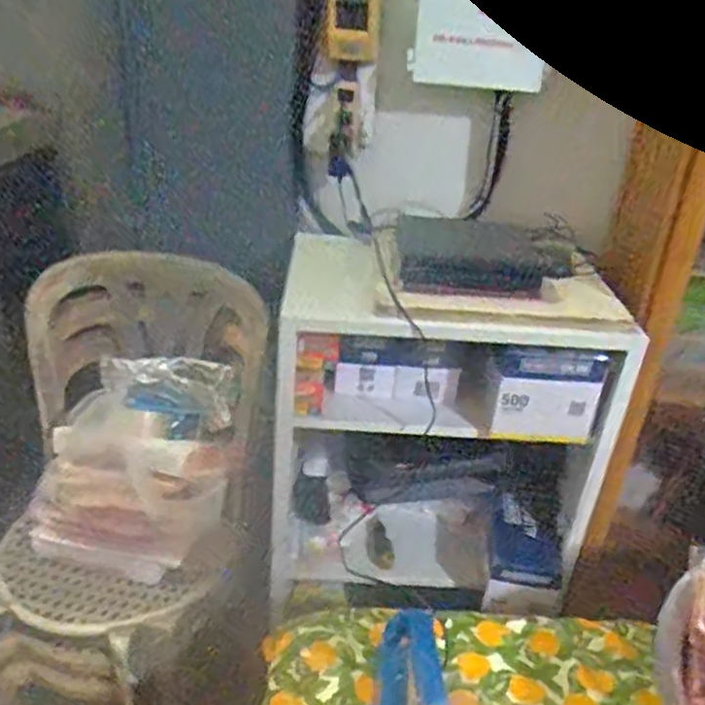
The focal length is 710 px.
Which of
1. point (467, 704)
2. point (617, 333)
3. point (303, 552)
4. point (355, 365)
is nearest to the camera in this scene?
point (467, 704)

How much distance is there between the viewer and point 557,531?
3.639 feet

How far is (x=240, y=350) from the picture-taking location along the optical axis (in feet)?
3.879

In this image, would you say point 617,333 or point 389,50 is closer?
point 617,333

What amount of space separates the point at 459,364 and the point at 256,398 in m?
0.350

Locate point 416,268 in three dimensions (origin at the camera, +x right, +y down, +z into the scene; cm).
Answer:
(9.0, -11.6, 101.4)

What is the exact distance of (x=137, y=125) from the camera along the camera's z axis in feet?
3.932

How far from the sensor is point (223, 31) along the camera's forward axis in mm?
1142

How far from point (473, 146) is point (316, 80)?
26.8cm

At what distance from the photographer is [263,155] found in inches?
49.53

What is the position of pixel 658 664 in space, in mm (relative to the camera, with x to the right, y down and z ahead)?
(363, 369, 798)

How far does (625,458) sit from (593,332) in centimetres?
22.3

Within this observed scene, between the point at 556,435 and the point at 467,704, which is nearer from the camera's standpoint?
the point at 467,704

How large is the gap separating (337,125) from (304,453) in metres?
0.543

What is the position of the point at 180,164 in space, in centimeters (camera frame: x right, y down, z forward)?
(-29.3, -31.6, 125.3)

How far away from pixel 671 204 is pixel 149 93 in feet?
2.646

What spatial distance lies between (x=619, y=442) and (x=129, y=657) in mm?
788

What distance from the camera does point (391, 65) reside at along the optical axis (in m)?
1.157

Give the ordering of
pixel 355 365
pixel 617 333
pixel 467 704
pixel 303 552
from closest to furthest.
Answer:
pixel 467 704 < pixel 617 333 < pixel 355 365 < pixel 303 552

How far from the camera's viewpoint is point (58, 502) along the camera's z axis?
1057mm

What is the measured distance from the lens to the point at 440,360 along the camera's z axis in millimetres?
1046

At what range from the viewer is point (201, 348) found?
1211mm
